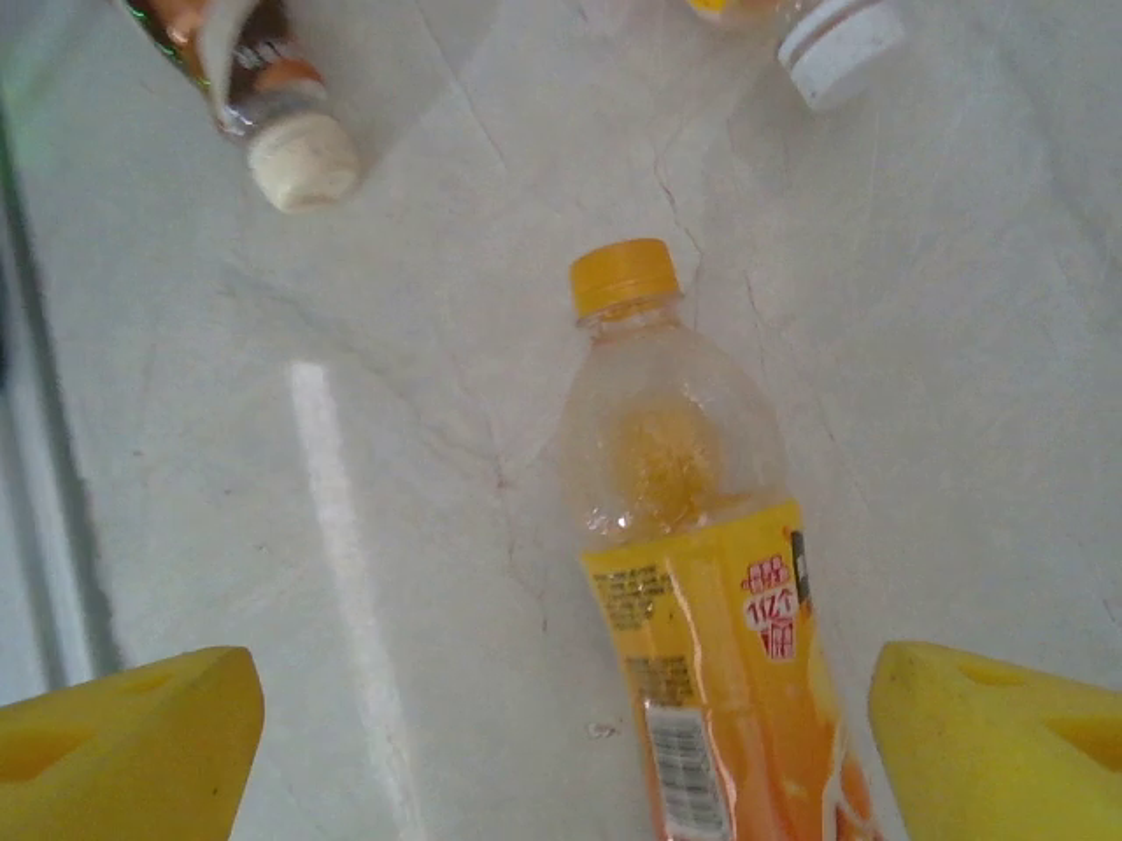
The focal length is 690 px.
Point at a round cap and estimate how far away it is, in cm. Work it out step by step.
Location: (302, 158)
Endpoints: (258, 185), (350, 139)
Span in the image = √((350 − 258)² + (185 − 139)²) = 103 px
True span ≈ 3.3 cm
Depth = focal length × true span / span in the image = 690 × 3.3 / 103 = 22.1 cm
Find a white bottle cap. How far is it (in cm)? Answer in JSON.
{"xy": [831, 53], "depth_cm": 18.5}
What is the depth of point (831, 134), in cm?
22.8
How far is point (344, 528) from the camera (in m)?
0.239
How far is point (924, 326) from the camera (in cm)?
22.4
